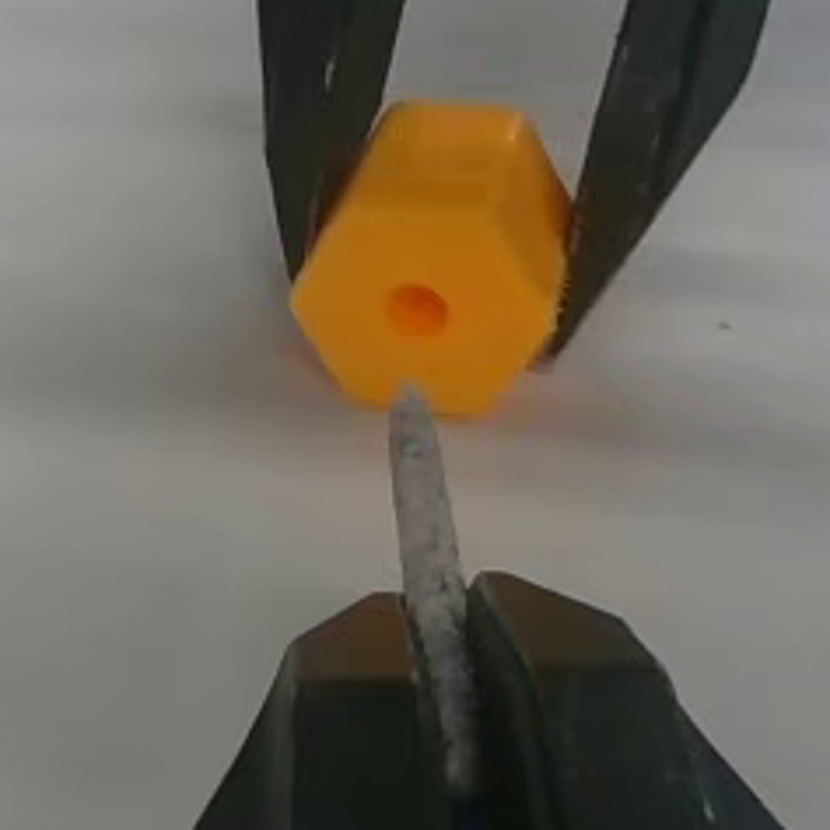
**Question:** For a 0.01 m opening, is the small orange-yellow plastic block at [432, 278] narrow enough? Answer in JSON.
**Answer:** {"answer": false}

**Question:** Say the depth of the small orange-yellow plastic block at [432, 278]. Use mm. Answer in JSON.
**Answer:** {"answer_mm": 160}

